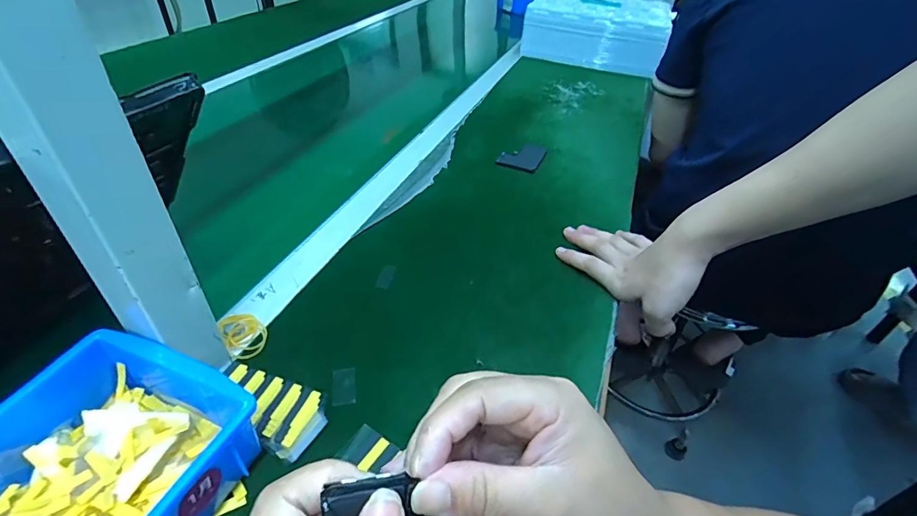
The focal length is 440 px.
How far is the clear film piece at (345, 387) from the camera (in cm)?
35.6
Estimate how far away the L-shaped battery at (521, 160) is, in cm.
65.7
